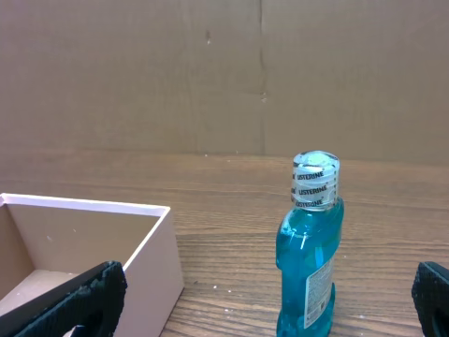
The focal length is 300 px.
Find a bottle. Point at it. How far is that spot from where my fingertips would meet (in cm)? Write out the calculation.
Where the fingertips would meet: pixel (264, 278), depth ≈ 9.5 cm
Bottle: pixel (310, 248), depth ≈ 19.7 cm
Ahead = object depth − fingertip depth = 19.7 − 9.5 = 10.2 cm
Right of the fingertips ≈ 3.0 cm
Down from the fingertips ≈ 1.8 cm
Distance = √(ahead² + right² + down²) = √(10.2² + 3.0² + 1.8²) = 10.8 cm
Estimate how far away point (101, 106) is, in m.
0.648
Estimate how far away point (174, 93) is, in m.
0.609
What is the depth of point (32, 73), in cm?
63.8
